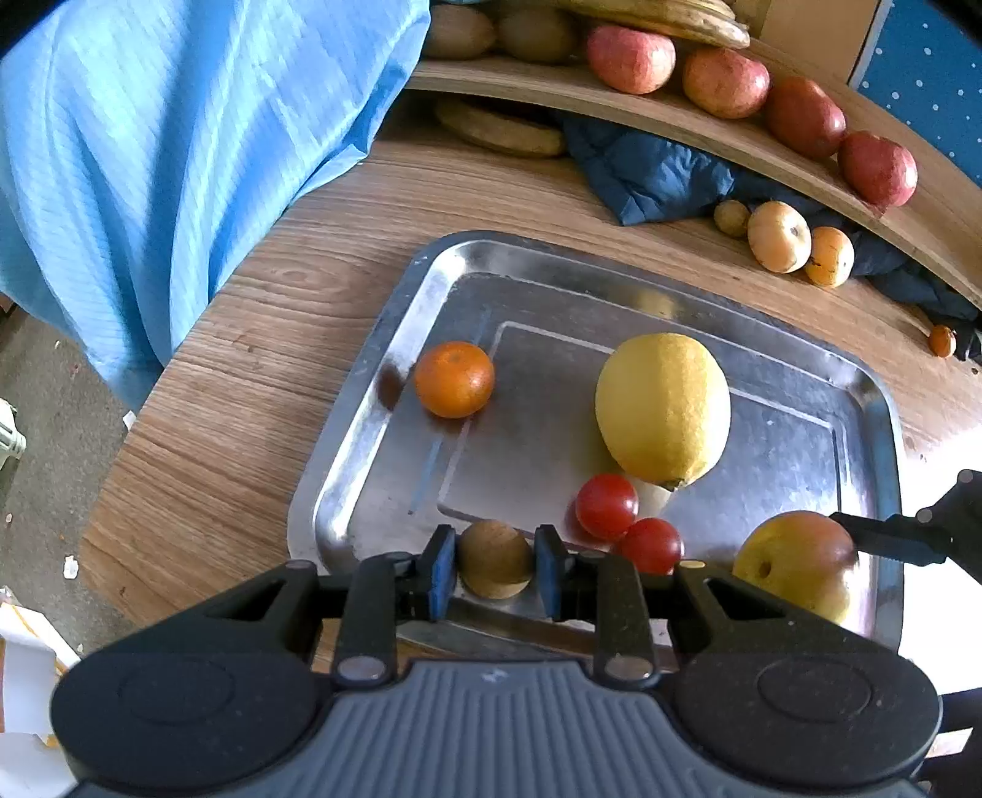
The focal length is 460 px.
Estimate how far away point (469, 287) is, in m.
0.232
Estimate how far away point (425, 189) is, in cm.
27.6
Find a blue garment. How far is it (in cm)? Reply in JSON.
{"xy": [153, 153], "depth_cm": 16.2}
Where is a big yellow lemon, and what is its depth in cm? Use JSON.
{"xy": [663, 406], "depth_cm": 15.2}
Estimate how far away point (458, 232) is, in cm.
23.3
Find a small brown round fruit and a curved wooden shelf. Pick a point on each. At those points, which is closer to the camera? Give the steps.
Small brown round fruit: pixel (494, 559), depth ≈ 13.4 cm
Curved wooden shelf: pixel (675, 116), depth ≈ 24.0 cm
Depths: 13.4 < 24.0
Answer: small brown round fruit
